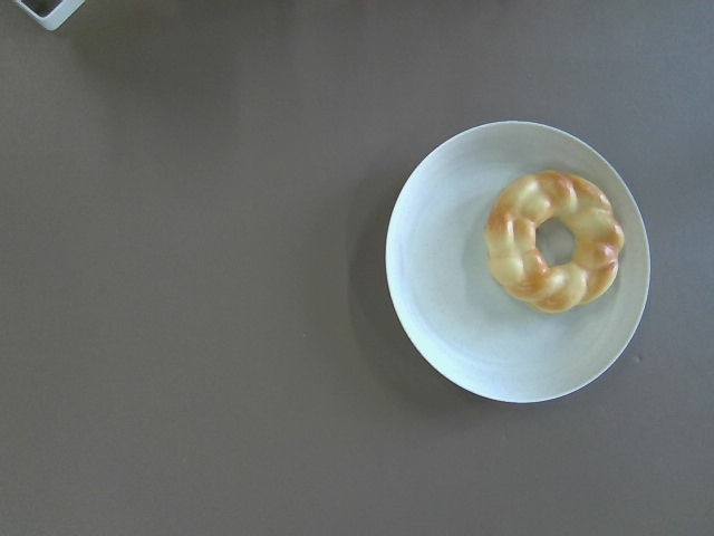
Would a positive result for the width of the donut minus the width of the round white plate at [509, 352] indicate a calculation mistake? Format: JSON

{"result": "yes"}

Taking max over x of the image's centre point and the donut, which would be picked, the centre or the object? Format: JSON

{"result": "the object"}

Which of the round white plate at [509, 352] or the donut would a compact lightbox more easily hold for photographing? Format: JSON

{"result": "the donut"}

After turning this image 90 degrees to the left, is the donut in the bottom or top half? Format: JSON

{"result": "top"}

